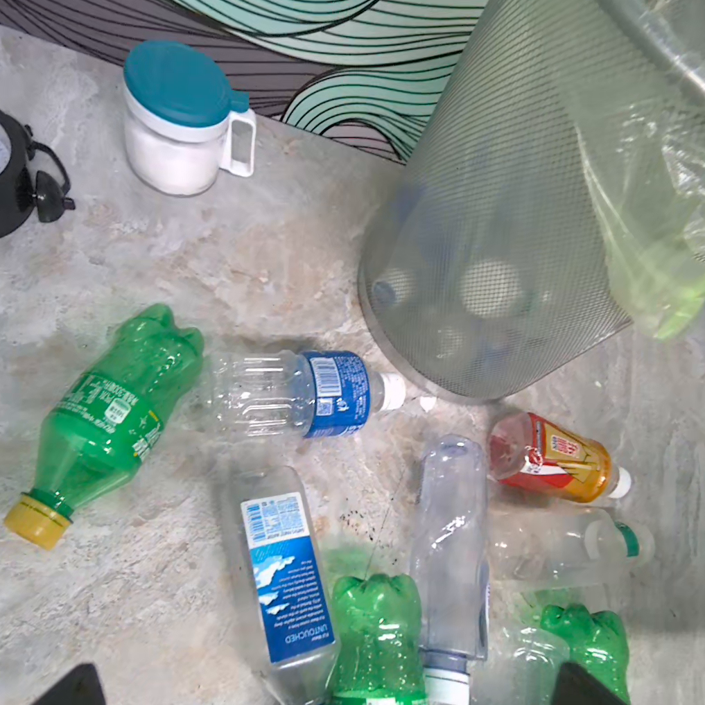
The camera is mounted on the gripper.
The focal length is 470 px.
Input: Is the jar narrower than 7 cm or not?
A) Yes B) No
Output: B)
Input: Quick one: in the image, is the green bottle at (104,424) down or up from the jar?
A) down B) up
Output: A)
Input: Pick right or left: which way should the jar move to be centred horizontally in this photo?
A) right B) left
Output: A)
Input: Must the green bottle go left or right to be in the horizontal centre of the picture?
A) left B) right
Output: B)
